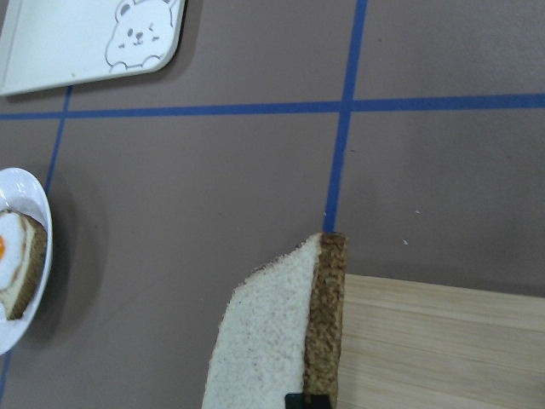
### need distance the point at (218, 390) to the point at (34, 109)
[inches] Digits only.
21.3

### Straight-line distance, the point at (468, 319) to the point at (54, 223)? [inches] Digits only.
18.2

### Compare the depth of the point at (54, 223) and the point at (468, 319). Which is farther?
point at (54, 223)

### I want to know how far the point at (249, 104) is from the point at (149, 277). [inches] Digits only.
7.9

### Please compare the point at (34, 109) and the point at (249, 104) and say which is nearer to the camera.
point at (249, 104)

